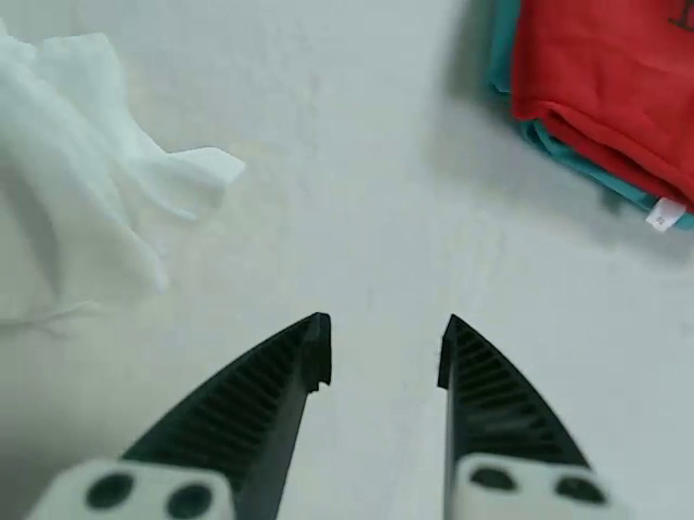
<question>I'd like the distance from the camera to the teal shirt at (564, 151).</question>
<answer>Around 24.5 cm</answer>
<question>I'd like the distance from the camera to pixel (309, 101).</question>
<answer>Around 24.2 cm</answer>
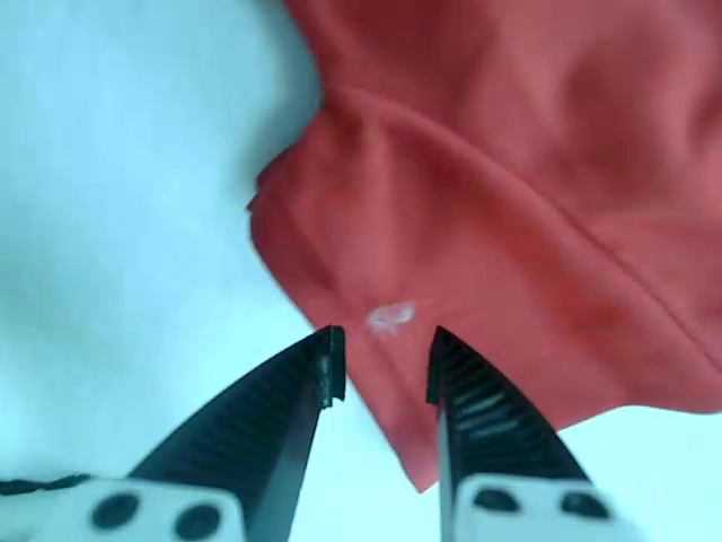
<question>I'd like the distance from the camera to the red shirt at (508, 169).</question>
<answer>Around 13.9 cm</answer>
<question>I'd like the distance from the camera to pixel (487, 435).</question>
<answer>Around 9.2 cm</answer>
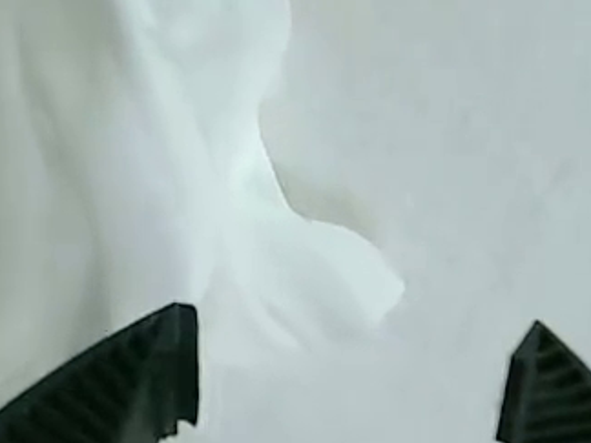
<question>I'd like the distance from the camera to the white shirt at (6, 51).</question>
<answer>Around 18.3 cm</answer>
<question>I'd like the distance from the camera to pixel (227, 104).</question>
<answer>Around 20.6 cm</answer>
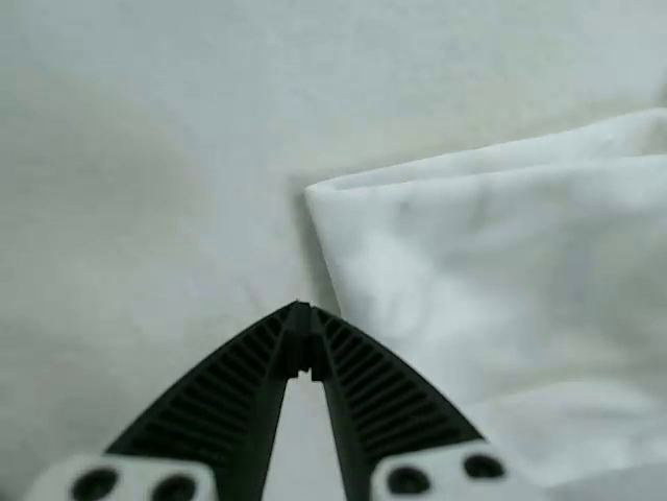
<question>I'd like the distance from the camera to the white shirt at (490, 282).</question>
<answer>Around 19.6 cm</answer>
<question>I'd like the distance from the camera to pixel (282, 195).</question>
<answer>Around 18.6 cm</answer>
